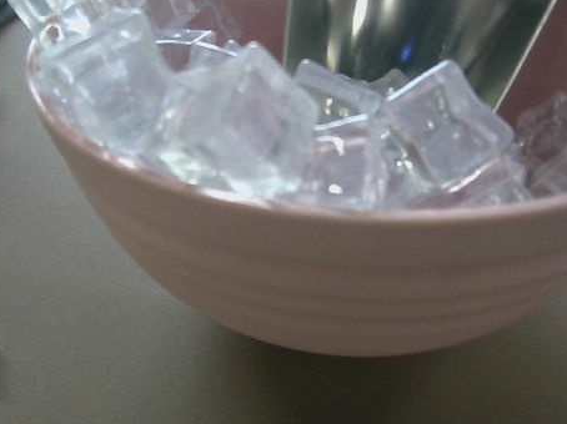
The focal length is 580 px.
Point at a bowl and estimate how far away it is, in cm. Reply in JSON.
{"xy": [315, 279], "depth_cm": 11.9}
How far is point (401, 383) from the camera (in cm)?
20.9
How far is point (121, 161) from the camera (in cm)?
11.6
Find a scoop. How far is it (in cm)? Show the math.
Location: (379, 4)
Opposite edges: (287, 21), (543, 21)
Apparent size = 543 - 287 = 256 px
True size ≈ 9.0 cm
Distance = focal length × true size / apparent size = 580 × 9.0 / 256 = 20.4 cm
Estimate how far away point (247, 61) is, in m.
0.14
